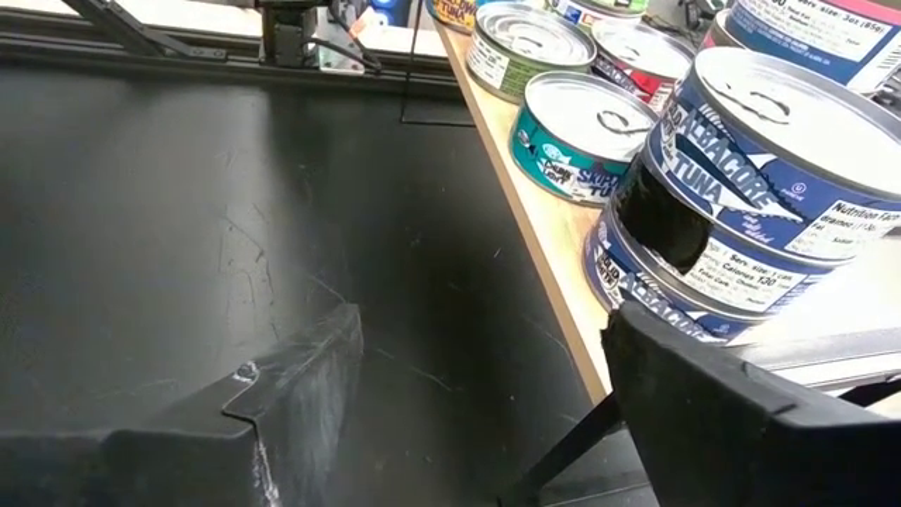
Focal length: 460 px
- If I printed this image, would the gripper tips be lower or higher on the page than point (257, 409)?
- In the image, the gripper tips appear higher than point (257, 409).
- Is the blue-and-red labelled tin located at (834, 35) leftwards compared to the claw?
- No.
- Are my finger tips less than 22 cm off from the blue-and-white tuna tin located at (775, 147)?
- Yes.
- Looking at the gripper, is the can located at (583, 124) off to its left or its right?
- Looks like right.
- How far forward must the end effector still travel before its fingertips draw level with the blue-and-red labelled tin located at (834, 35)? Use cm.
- Close to 11.9 cm.
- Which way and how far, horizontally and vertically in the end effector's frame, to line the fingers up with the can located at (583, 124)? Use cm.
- The in-plane displacement from the gripper axis to the can located at (583, 124) amounts to 6.2 cm to the right and 3.2 cm up.
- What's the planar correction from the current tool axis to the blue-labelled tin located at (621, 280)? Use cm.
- It's 6.1 cm to the right and 2.3 cm down.
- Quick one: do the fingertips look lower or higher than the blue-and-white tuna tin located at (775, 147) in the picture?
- In the picture, the fingertips appear lower than the blue-and-white tuna tin located at (775, 147).
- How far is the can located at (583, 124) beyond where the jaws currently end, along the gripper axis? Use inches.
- 6.2 in or so.
